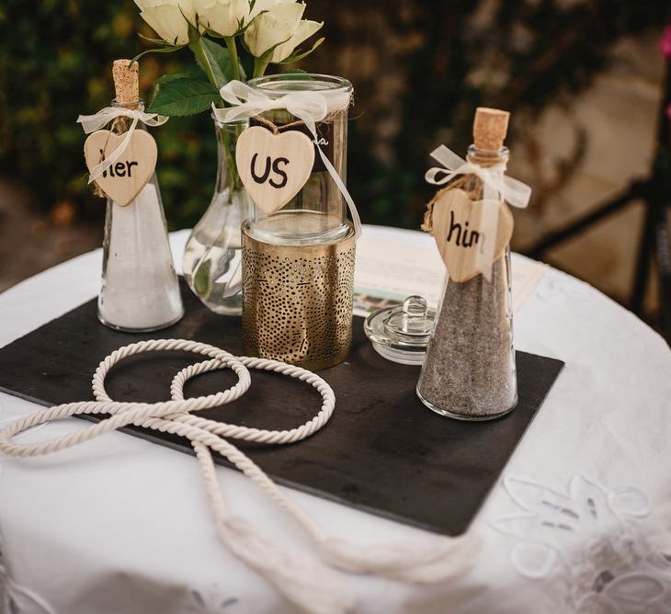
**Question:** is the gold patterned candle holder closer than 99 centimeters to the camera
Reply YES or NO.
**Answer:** YES.

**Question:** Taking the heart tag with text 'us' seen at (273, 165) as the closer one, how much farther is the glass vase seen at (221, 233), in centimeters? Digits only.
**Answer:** 10.7

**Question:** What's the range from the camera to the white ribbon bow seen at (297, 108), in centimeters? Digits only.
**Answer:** 66.9

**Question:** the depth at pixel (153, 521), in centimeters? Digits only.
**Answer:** 59.6

